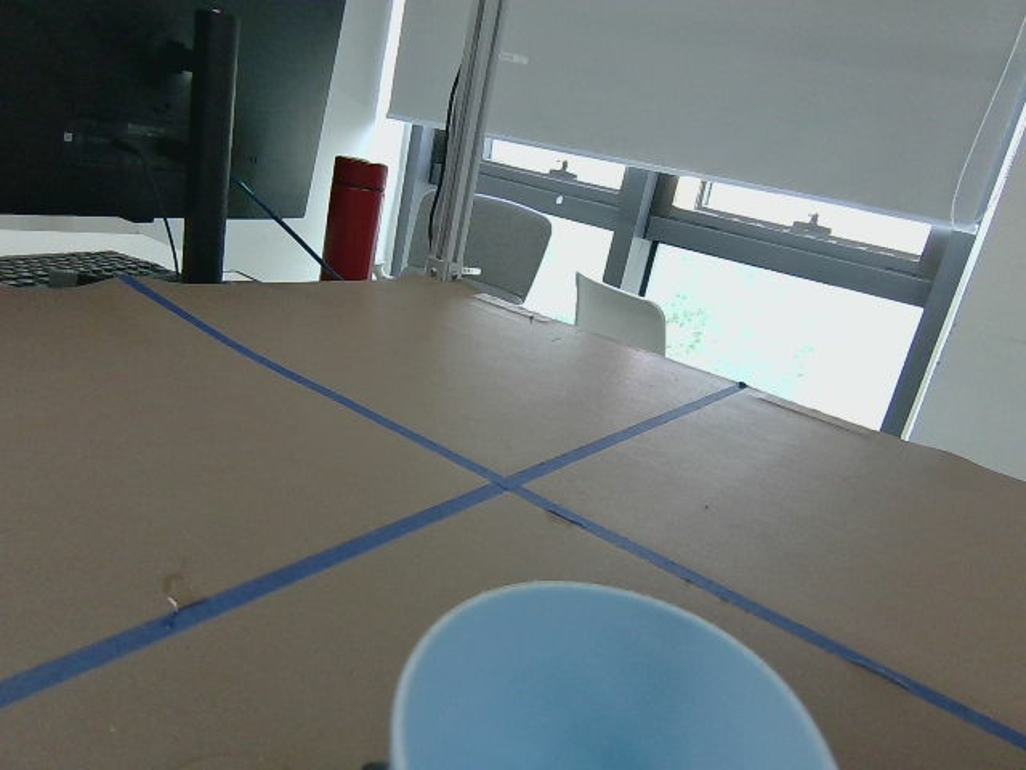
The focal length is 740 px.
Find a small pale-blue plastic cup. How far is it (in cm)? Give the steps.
Location: (539, 674)
Endpoints: (401, 676), (778, 676)
Size in pixels = 778 - 401 = 377 px
Real size: about 8.8 cm
Distance from the camera = focal length * real size / size in pixels = 740 * 8.8 / 377 = 17.3 cm
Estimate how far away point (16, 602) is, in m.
0.239
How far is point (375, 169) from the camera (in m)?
0.873
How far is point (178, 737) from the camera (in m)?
0.203
